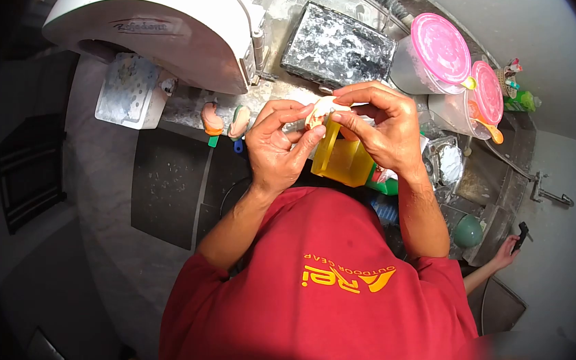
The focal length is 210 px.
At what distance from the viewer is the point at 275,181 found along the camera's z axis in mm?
269

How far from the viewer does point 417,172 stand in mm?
228

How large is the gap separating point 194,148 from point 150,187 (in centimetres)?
46.2

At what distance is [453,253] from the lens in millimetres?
600

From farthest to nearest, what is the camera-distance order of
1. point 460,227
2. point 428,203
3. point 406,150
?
point 460,227 > point 428,203 > point 406,150

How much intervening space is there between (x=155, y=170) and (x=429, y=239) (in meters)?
1.54

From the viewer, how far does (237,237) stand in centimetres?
32.7

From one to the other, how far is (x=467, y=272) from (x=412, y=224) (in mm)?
654

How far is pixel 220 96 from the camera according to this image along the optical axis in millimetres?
417

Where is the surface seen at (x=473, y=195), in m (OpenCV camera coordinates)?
(0.880, 0.069, 0.705)

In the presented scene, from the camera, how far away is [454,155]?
40.2 centimetres

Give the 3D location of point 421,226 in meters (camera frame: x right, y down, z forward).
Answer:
(0.210, 0.074, 0.278)

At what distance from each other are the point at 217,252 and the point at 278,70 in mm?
385

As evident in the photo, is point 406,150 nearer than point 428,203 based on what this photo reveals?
Yes

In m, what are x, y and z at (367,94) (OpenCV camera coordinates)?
(0.089, -0.097, 0.210)

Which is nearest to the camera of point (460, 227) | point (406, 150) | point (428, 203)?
point (406, 150)

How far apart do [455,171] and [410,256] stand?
26.8 cm

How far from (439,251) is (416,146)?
0.706 feet

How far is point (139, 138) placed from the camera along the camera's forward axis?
1.17 metres

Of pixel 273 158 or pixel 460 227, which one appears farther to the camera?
pixel 460 227

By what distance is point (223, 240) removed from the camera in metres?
0.32

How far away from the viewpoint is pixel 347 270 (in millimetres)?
259
